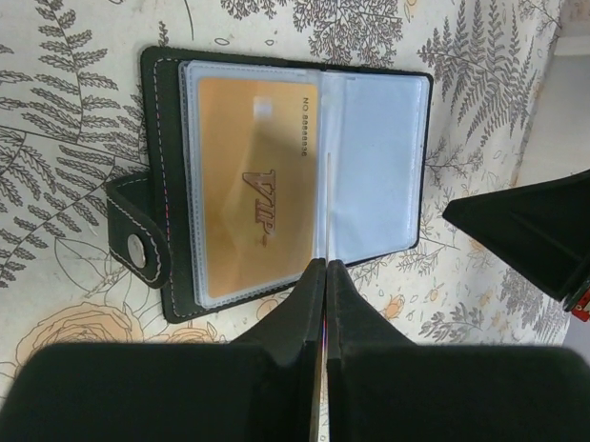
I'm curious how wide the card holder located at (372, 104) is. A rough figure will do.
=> 10 cm
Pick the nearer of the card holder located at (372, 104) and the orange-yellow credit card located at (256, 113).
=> the orange-yellow credit card
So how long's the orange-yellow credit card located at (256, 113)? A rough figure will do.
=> 9 cm
